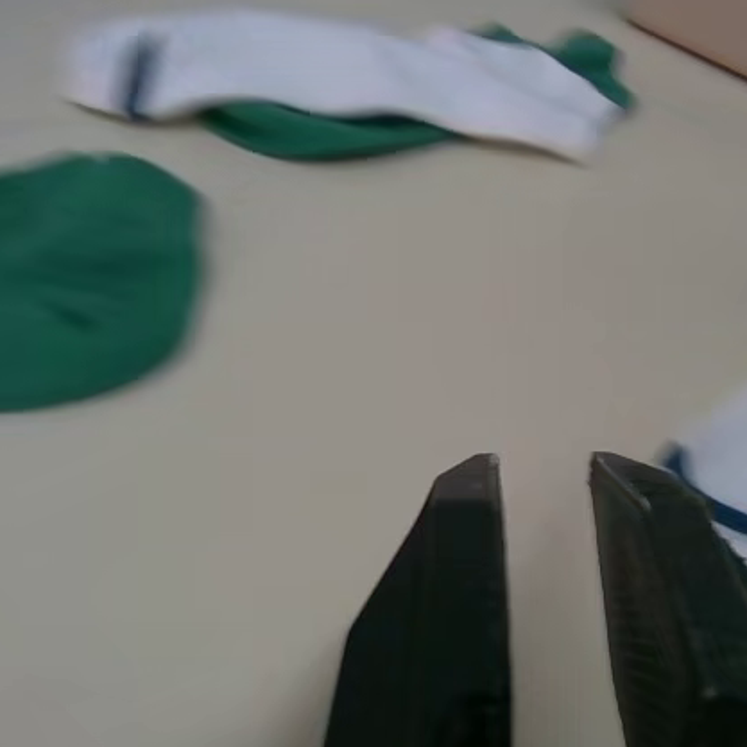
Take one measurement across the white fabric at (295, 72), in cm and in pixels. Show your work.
True size ~ 23.1 cm
Edges: (70, 51), (612, 103)
Size in pixels = sqrt((612 - 70)**2 + (103 - 51)**2) = 544 px
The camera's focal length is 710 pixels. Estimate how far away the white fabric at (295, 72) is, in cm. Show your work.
Depth = focal length * true size / size in pixels = 710 * 23.1 / 544 = 30.1 cm
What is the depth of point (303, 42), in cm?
26.3
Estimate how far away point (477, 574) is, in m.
0.068
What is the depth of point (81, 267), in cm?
18.4
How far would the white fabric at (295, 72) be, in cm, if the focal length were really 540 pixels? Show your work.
Depth = focal length * true size / size in pixels = 540 * 23.1 / 544 = 22.9 cm
